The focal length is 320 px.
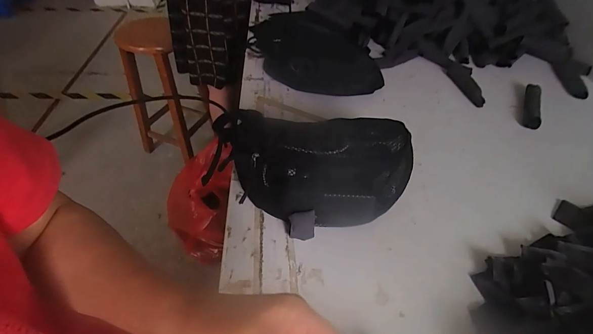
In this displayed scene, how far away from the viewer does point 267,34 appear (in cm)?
90.3

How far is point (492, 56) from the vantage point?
853 mm

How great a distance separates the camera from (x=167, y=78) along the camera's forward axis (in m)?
1.399

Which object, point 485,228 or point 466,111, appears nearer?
point 485,228

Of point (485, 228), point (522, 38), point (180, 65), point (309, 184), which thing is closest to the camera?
point (309, 184)

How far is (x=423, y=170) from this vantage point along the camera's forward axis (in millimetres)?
564

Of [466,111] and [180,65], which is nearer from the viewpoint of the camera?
[466,111]

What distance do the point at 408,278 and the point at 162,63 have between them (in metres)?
1.301

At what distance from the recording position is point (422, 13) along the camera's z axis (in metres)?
0.845

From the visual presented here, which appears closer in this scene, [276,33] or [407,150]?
[407,150]

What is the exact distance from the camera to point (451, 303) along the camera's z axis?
0.398 meters

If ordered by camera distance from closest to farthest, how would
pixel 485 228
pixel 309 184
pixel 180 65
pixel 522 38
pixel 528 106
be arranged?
pixel 309 184 → pixel 485 228 → pixel 528 106 → pixel 522 38 → pixel 180 65

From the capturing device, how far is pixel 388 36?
912 mm

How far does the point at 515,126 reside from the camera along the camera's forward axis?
0.656 metres

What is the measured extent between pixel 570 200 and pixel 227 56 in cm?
107.3

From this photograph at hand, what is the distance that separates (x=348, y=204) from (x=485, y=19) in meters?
0.797

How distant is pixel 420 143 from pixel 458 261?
0.255 meters

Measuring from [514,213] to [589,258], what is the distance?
0.340 ft

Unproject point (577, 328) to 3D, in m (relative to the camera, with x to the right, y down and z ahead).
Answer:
(0.298, 0.171, 0.342)

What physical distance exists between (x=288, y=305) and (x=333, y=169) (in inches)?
9.04

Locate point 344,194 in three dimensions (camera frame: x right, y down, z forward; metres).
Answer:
(0.064, 0.037, 0.434)

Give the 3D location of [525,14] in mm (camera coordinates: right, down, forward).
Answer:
(591, -392, 831)

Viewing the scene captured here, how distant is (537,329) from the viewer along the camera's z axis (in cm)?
35.1
